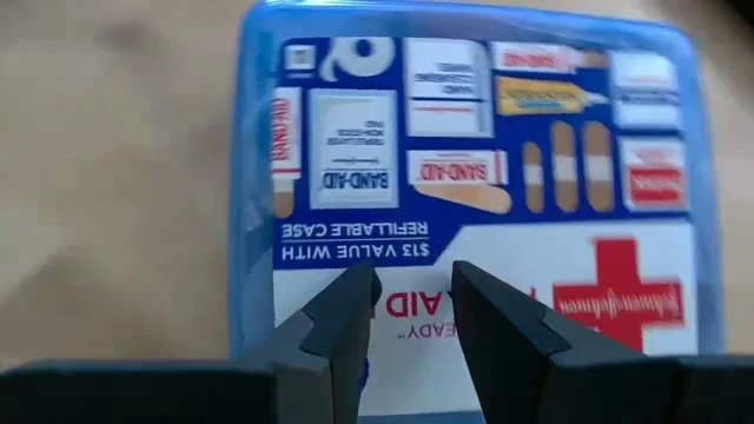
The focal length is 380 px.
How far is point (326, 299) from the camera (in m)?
0.08
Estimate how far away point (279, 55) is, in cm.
10.5
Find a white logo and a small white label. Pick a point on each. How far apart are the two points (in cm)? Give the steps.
White logo: at (368, 64), depth ≈ 10.7 cm
Small white label: at (351, 134), depth ≈ 10.5 cm
Difference across the image ≈ 2.1 cm
Depth difference = 10.7 - 10.5 = 0.2 cm
Straight-line distance = √(difference across the image² + depth difference²) = √(2.1² + 0.2²) = 2.1 cm
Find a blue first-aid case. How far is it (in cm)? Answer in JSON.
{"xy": [477, 134], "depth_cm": 10.9}
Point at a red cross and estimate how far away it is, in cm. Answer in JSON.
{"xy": [624, 304], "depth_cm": 11.0}
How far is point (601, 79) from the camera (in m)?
0.11
